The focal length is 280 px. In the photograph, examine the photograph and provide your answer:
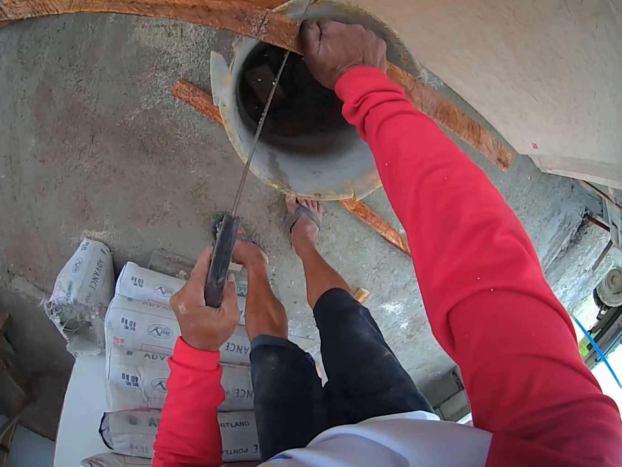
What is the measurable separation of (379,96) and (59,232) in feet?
3.565

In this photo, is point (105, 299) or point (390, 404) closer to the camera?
point (390, 404)

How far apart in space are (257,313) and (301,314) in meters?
0.502

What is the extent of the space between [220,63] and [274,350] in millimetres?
545

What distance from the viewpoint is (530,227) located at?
1.266 meters

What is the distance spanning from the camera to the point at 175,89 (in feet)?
1.964

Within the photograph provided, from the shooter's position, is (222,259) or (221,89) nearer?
(222,259)

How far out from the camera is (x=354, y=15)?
31.0 cm

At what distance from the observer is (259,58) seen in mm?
565

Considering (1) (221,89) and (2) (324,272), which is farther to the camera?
(2) (324,272)

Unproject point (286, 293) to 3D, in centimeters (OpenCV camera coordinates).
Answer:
(-9.6, 23.7, 109.3)

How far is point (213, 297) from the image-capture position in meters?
0.302

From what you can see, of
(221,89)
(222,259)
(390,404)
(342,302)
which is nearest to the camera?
(222,259)

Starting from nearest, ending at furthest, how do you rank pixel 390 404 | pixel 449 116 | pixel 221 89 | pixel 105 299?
1. pixel 221 89
2. pixel 449 116
3. pixel 390 404
4. pixel 105 299

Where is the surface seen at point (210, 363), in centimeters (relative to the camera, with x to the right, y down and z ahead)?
(-12.6, 16.5, 31.4)

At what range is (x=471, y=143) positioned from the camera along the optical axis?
40.8 cm

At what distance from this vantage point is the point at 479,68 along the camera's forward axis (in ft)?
1.906

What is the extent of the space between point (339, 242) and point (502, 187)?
81.2cm

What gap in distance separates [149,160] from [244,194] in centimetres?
31.1

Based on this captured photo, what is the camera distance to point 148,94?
600 mm

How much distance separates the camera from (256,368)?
55.7cm

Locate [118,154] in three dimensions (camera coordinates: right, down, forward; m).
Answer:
(-0.555, -0.231, 0.660)

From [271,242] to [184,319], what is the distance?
66.2 cm
